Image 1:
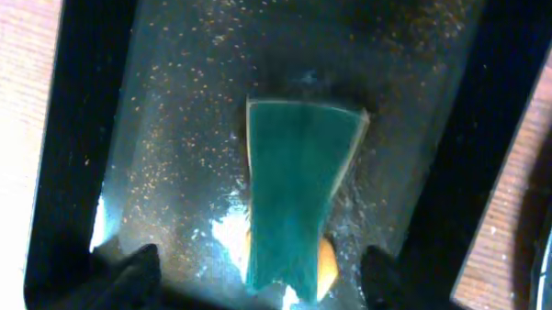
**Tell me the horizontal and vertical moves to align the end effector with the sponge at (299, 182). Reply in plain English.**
Roughly 0.02 metres to the right and 0.00 metres up.

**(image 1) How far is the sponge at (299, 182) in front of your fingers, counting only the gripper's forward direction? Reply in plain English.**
0.04 metres along the approach axis.

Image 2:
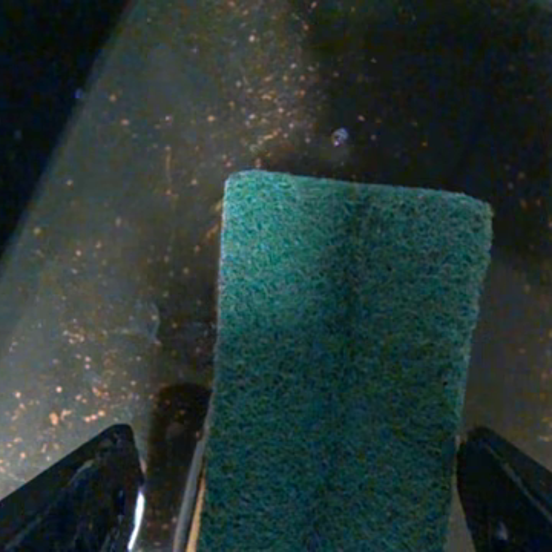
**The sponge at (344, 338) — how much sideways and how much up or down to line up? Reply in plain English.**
0.01 metres to the right and 0.02 metres up, then it's aligned.

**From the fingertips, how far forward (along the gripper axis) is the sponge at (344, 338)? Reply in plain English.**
Around 0.01 metres forward.

